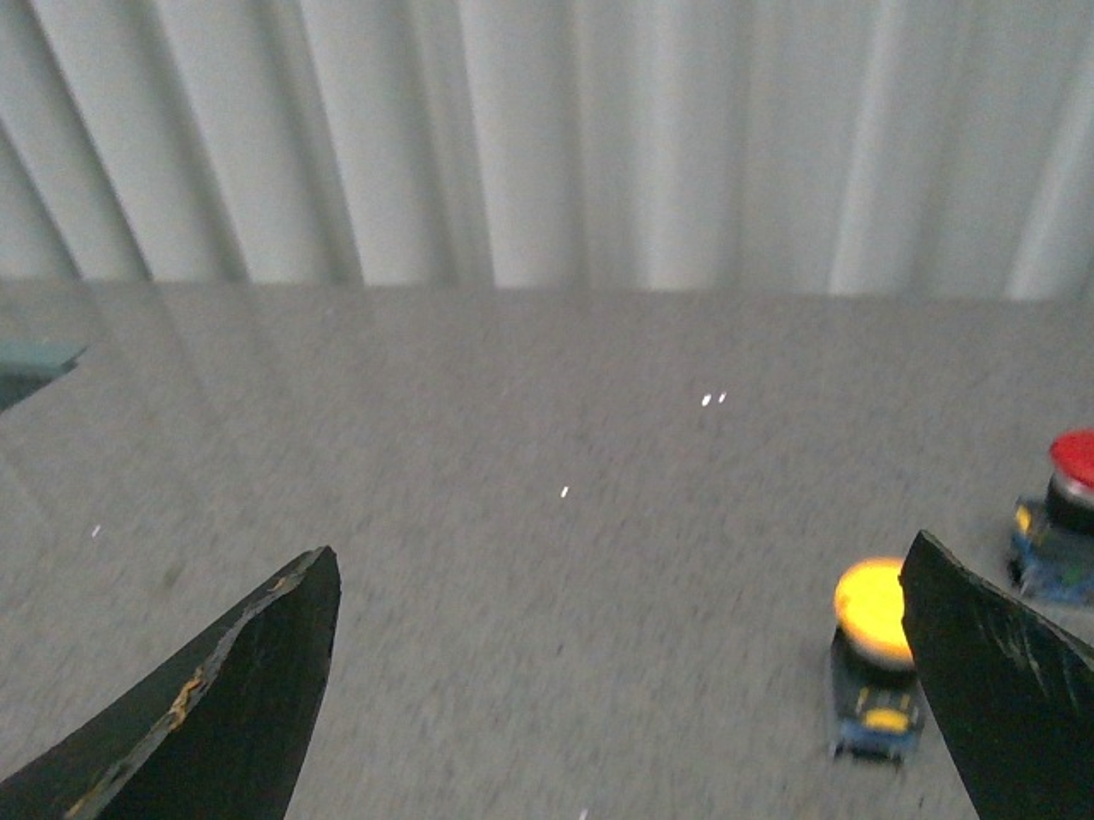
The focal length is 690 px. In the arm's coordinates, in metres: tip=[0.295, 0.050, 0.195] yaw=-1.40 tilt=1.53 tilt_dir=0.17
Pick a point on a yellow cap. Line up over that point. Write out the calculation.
Yellow cap: at (867, 602)
Going straight down, the gripper lands: below the image
Offset right in the image ≈ 0.088 m
Offset up in the image ≈ 0.080 m
Image right, in the arm's axes = (cos(yaw), sin(yaw)) = (cos(-1.40), sin(-1.40)) = (0.170, -0.985)
Image up, in the arm's axes = (-sin(yaw), cos(yaw)) = (0.985, 0.170)
Move = offset right · image right + offset up · image up = 0.088 · (0.170, -0.985) + 0.080 · (0.985, 0.170) = (0.094, -0.073) m
New position = tip + move = (0.295, 0.050) + (0.094, -0.073) = (0.389, -0.023) m
Length of the move = √(0.094² + (-0.073)²) = 0.119 m
Lined up before moving (within 0.02 m)? 0.119 ≥ 0.02, so no
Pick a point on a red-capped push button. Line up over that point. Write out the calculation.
Red-capped push button: at (1072, 451)
Going straight down, the gripper lands: below the image
Offset right in the image ≈ 0.194 m
Offset up in the image ≈ 0.146 m
Image right, in the arm's axes = (cos(yaw), sin(yaw)) = (cos(-1.40), sin(-1.40)) = (0.170, -0.985)
Image up, in the arm's axes = (-sin(yaw), cos(yaw)) = (0.985, 0.170)
Move = offset right · image right + offset up · image up = 0.194 · (0.170, -0.985) + 0.146 · (0.985, 0.170) = (0.177, -0.166) m
New position = tip + move = (0.295, 0.050) + (0.177, -0.166) = (0.472, -0.116) m
Length of the move = √(0.177² + (-0.166)²) = 0.243 m
Lined up before moving (within 0.02 m)? 0.243 ≥ 0.02, so no
